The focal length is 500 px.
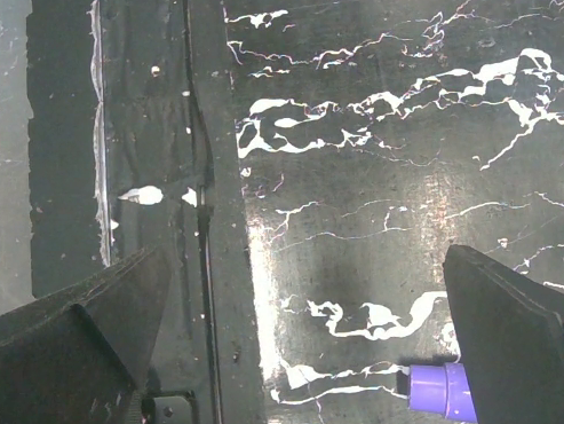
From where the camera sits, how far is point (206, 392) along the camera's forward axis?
1.076ft

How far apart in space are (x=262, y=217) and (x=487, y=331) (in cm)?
22.9

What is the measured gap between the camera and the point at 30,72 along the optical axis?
368 millimetres

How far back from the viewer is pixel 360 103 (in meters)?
0.330

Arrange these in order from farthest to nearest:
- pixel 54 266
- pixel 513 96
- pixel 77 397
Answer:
1. pixel 54 266
2. pixel 513 96
3. pixel 77 397

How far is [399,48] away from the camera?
1.082 feet

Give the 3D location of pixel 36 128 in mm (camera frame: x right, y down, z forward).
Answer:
(-175, -60, 362)

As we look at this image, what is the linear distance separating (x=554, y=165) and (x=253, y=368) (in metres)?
0.233

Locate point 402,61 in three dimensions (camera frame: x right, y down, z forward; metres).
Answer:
(0.082, -0.102, 0.329)

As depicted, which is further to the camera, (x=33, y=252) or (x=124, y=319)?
(x=33, y=252)

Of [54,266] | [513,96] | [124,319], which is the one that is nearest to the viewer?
[124,319]

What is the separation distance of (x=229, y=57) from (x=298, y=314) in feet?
0.599

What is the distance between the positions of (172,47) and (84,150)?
9.6 cm

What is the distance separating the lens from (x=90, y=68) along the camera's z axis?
36.1cm

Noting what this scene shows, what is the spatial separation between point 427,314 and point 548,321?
0.766ft

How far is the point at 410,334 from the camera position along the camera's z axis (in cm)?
30.8

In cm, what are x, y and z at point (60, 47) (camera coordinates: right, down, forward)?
(-16.1, -12.0, 36.6)

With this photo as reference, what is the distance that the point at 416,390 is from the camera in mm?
279

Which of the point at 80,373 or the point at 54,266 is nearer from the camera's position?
the point at 80,373

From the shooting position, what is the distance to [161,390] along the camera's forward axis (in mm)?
332

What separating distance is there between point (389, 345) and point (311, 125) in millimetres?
151

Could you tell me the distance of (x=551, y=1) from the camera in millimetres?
318
